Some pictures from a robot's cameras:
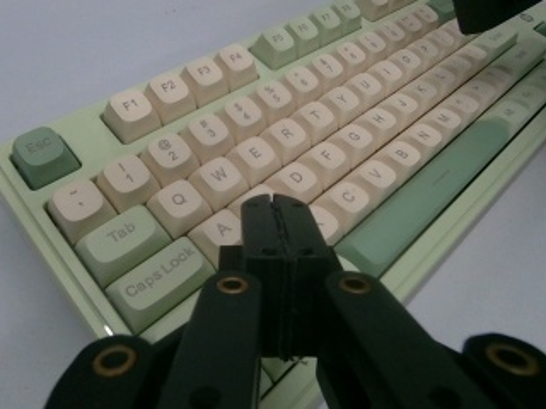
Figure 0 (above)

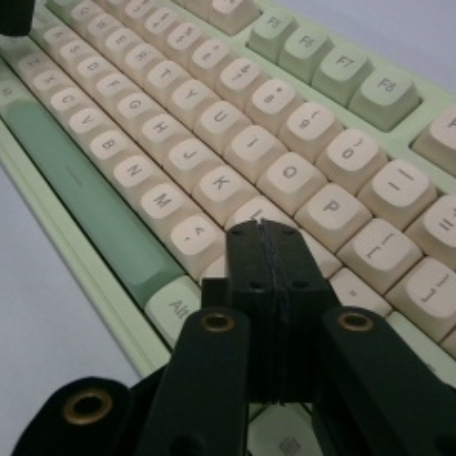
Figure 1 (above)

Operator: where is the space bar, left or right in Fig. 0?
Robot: right
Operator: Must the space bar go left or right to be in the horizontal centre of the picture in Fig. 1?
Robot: right
